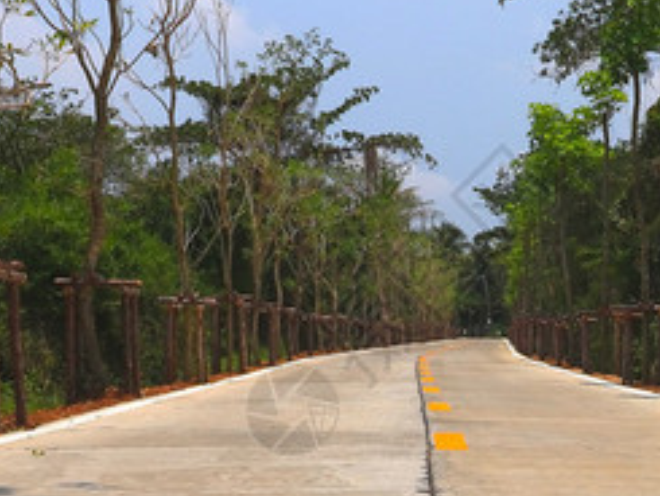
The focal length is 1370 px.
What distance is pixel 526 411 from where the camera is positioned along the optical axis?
16.3 metres

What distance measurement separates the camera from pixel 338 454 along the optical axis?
34.3 feet

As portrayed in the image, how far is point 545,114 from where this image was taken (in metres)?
41.0

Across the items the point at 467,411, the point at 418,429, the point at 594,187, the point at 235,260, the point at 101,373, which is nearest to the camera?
the point at 418,429

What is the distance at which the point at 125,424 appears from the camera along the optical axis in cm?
1511

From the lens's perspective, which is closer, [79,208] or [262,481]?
[262,481]

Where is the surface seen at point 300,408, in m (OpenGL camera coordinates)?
(-0.37, -2.03, -17.29)

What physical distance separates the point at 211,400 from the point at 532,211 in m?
41.5

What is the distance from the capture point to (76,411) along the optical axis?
20.0 m

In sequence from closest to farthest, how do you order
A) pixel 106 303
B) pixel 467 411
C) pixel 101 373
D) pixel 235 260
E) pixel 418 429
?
pixel 418 429 < pixel 467 411 < pixel 101 373 < pixel 106 303 < pixel 235 260

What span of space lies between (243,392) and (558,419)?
9421 millimetres

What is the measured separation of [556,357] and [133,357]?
95.6ft

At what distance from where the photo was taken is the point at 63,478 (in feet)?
29.7

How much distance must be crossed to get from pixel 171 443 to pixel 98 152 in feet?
39.9

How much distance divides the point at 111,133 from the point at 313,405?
29.7 metres

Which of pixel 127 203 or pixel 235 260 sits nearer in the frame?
pixel 127 203

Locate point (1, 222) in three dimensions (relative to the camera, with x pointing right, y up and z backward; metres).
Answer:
(-8.20, 0.62, -34.84)

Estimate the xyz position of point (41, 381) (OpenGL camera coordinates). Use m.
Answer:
(-6.83, -3.18, -32.90)

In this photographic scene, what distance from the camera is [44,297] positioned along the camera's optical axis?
119ft

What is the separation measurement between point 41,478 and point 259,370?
31.6 meters

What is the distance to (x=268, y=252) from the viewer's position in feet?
185

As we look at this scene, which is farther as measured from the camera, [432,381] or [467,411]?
[432,381]

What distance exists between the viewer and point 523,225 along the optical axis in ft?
224
